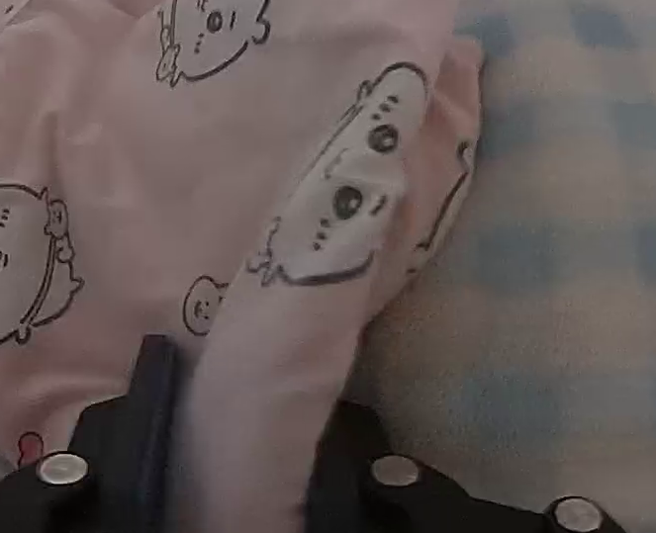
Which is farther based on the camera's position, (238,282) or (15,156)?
(15,156)

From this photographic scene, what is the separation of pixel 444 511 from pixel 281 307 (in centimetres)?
3.8

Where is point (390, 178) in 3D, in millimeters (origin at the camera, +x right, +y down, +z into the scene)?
(10, -14, 95)

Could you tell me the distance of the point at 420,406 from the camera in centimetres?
10.3

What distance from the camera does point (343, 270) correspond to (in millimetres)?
91

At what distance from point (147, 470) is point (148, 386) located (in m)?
0.019

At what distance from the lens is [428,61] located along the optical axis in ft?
0.344

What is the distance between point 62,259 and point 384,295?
0.214 ft

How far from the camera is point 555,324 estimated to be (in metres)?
0.101

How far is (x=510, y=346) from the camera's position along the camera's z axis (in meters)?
0.102

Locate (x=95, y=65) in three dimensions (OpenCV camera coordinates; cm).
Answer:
(-5.4, -4.7, 13.1)

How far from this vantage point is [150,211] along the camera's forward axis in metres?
0.117

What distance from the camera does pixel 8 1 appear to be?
0.459 feet

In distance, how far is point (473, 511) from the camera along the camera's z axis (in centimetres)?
7.6

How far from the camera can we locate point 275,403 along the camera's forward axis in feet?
0.286

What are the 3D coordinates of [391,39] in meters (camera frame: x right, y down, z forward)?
(0.013, -0.042, 0.108)

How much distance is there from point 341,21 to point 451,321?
0.200 feet

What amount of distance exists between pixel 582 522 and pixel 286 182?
76 mm

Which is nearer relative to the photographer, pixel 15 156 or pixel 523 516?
pixel 523 516

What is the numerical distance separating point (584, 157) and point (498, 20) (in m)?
0.044
